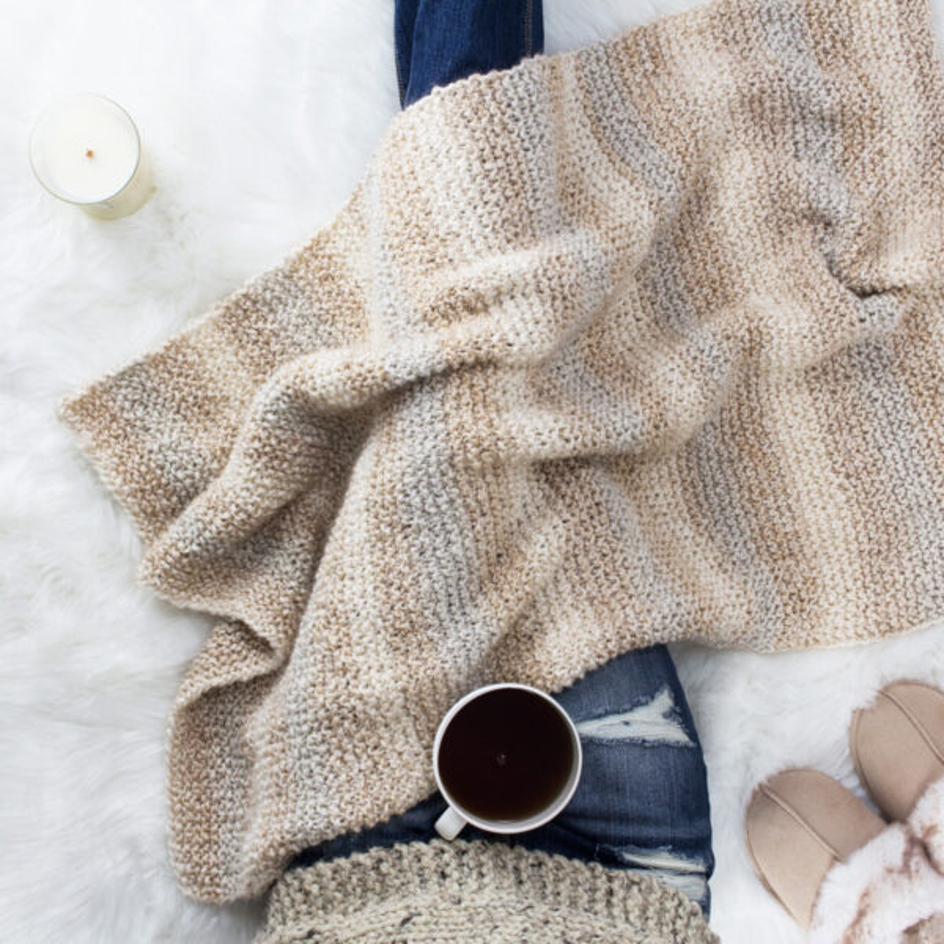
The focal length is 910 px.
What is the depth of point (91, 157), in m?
0.78
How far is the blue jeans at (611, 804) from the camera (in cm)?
76.7
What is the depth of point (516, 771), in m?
0.68
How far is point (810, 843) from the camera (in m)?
0.88
